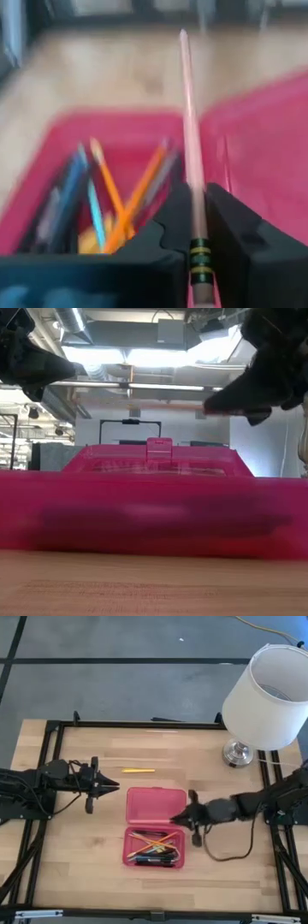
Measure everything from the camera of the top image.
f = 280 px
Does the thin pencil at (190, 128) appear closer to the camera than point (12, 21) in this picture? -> Yes
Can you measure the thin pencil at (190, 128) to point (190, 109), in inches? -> Approx. 0.5 inches
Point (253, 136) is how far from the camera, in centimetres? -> Approx. 23.3 centimetres
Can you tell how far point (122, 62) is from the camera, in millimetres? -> Approx. 432 millimetres
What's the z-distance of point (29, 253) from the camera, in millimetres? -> Approx. 198 millimetres
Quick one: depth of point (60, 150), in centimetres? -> Approx. 27.1 centimetres
